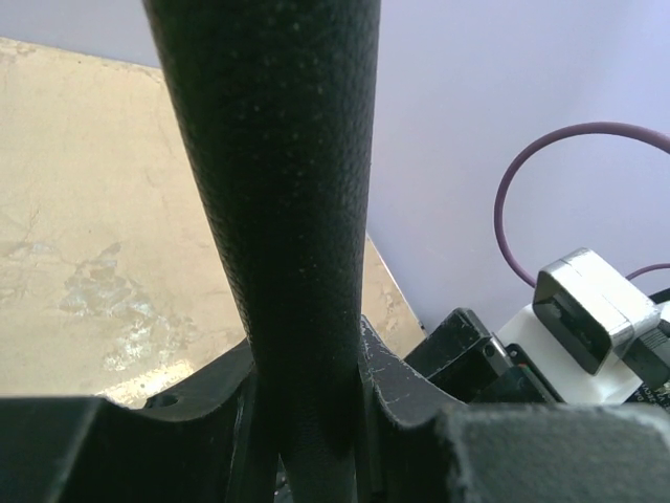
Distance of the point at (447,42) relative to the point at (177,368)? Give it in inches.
Approximately 30.0 inches
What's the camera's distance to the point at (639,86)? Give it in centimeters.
Approximately 62.4 centimeters
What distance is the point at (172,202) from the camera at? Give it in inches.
Approximately 24.9 inches
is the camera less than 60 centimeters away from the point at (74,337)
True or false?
True
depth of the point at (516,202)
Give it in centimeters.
Approximately 77.2 centimeters
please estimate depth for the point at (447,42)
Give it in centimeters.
Approximately 80.6 centimeters
